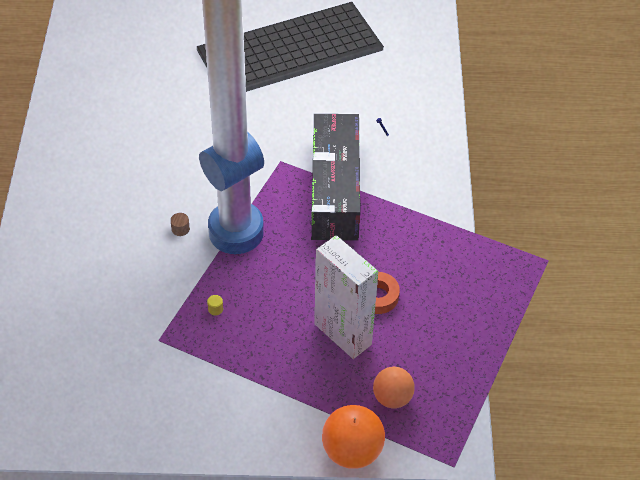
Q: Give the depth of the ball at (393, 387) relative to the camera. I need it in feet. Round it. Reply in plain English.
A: 5 feet.
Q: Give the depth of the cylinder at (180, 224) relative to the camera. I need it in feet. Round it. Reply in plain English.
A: 6 feet.
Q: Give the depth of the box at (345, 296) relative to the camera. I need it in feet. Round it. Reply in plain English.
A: 5 feet.
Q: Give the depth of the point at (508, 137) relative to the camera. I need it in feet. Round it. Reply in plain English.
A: 10 feet.
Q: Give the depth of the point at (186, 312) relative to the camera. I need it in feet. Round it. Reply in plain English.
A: 6 feet.
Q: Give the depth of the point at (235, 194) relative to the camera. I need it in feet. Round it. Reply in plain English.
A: 6 feet.
